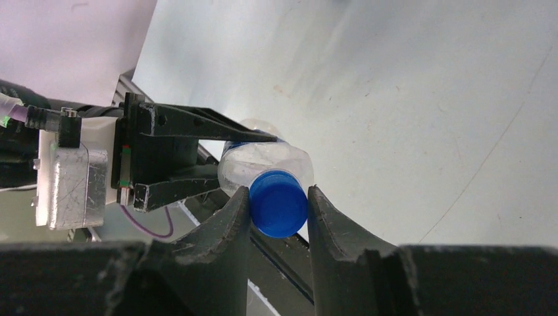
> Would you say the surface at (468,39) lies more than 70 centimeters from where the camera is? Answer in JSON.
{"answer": false}
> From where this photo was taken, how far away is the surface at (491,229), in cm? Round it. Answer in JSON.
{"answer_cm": 29}
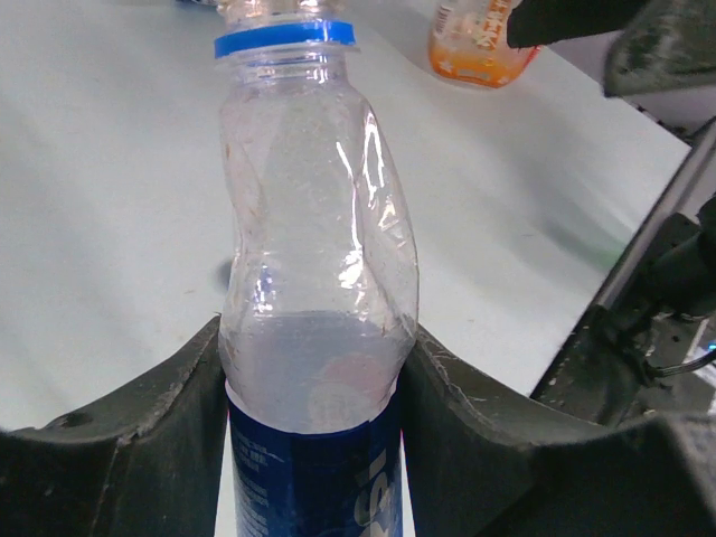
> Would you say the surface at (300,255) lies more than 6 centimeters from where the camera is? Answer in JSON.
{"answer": true}
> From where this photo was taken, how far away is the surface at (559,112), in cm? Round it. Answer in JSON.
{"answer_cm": 57}
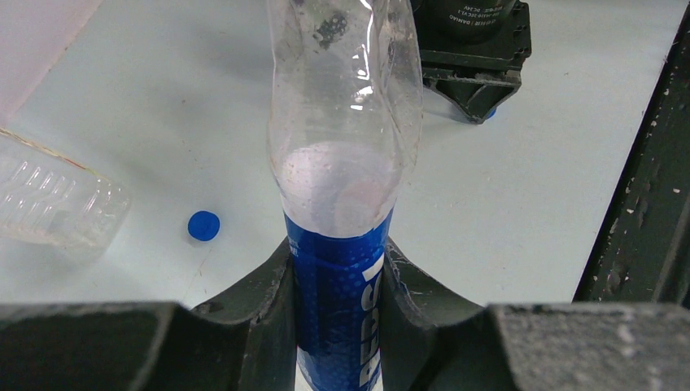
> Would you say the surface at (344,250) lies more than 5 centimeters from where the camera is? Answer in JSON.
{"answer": true}
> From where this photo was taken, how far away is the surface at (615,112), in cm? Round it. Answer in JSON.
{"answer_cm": 31}
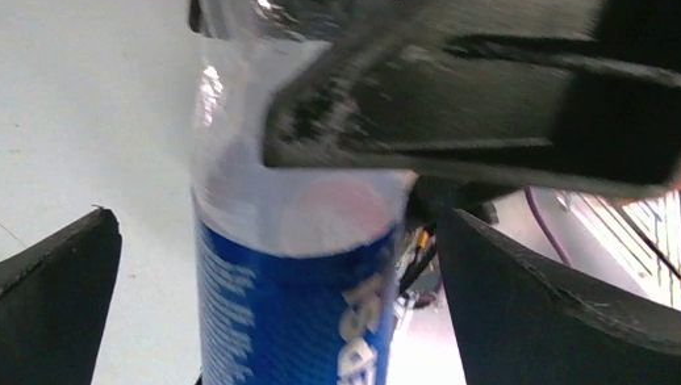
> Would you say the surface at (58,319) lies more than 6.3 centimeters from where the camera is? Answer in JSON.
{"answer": true}
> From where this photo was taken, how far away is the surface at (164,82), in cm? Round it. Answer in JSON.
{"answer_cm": 41}
